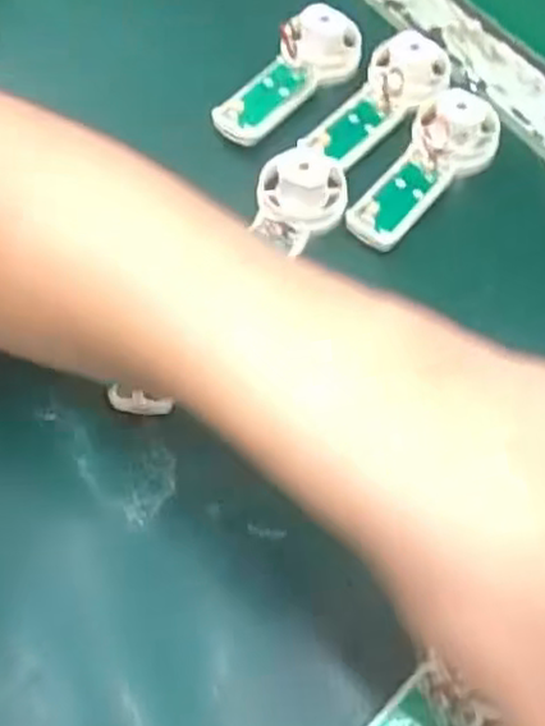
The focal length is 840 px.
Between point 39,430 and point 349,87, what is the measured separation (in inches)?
8.77

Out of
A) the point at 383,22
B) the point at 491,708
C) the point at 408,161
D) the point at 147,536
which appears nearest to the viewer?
the point at 491,708

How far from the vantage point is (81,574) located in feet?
1.020

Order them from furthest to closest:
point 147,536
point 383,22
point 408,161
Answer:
point 383,22 > point 408,161 > point 147,536

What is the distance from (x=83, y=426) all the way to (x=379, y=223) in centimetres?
15.2

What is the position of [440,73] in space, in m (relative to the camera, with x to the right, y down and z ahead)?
(0.085, -0.146, 0.416)

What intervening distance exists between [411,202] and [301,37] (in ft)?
0.350

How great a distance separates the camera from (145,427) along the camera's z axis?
1.072 ft

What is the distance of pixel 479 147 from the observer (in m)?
0.385

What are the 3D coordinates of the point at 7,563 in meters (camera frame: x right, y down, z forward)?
(-0.096, 0.072, 0.310)

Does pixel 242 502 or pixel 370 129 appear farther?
pixel 370 129

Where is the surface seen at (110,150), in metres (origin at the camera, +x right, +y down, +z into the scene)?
(-0.049, -0.065, 0.254)

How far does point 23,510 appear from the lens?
31.7cm

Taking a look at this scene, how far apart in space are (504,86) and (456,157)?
0.078 meters

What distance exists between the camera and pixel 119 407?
329 millimetres

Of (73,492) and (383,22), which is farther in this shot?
(383,22)

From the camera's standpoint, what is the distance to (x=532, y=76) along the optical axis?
42.9 cm

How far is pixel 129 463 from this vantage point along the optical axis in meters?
0.321

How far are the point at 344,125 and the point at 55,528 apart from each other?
0.742 ft

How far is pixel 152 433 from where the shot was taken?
32.6 centimetres

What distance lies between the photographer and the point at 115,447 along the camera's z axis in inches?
12.75

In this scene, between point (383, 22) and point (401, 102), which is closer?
point (401, 102)

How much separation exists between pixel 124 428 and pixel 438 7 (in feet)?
1.000
